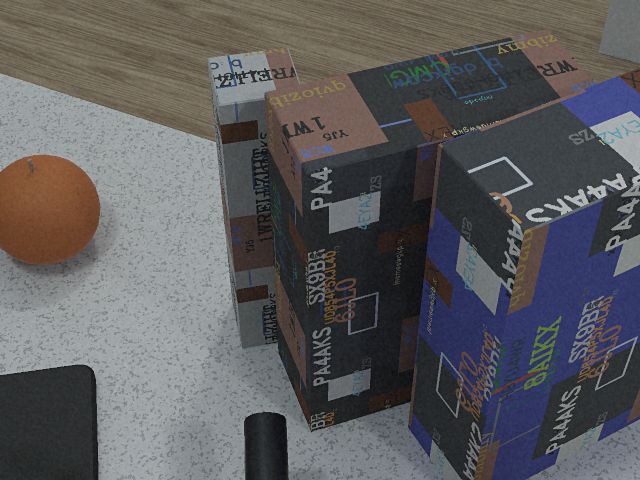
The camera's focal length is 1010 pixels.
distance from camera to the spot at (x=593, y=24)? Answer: 79.6 inches
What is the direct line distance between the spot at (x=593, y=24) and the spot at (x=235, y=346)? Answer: 62.4 inches
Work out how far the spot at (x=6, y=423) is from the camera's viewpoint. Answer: 23.3 inches
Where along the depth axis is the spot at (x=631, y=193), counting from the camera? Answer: 16.6 inches
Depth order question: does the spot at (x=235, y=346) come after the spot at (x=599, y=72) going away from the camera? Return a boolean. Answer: false
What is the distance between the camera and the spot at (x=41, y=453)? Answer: 22.8 inches
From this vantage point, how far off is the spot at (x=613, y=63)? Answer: 76.1 inches
